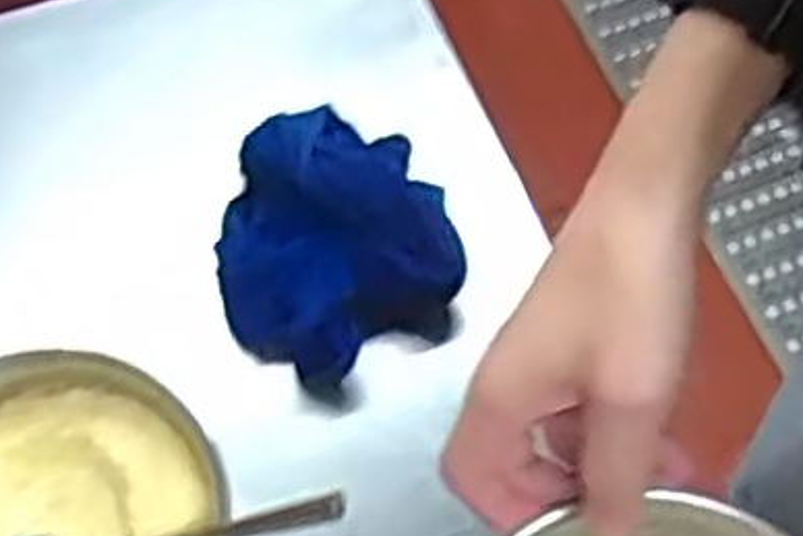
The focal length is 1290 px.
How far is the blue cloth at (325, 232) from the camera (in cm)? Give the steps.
Edges: (324, 106), (324, 390)
Actual span ≈ 14.9 cm
Apparent span = 390 - 106 = 284 px
Distance from the camera = focal length × actual span / apparent span = 1290 × 14.9 / 284 = 67.7 cm
